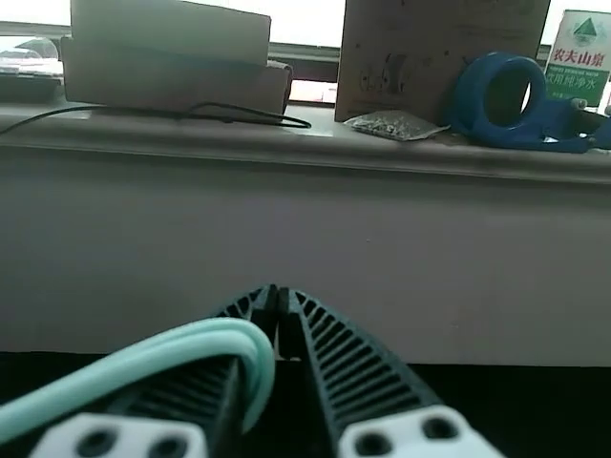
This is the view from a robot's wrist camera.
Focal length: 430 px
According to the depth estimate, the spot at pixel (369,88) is 18.0 inches from the camera.
